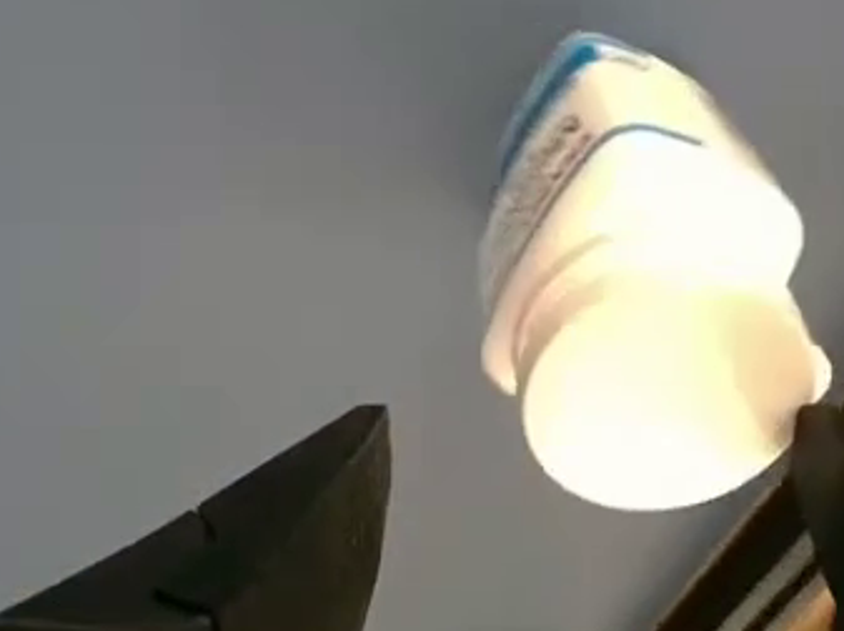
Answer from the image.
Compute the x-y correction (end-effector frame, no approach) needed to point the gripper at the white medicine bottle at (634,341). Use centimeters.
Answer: right by 0.2 cm; up by 1.6 cm
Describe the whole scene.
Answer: A white bottle with a wide cap and a label with blue markings lies on a plain grey surface, its cap end very brightly lit. Dark gripper fingers reach in from the lower left and lower right. Part of a brown and orange striped item shows in the lower right corner.
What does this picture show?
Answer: A brightly lit white bottle on a grey surface sits between the dark fingers of a gripper.
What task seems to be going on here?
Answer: Possibly picking up or placing a bottle
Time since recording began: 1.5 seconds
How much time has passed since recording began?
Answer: 1.5 seconds
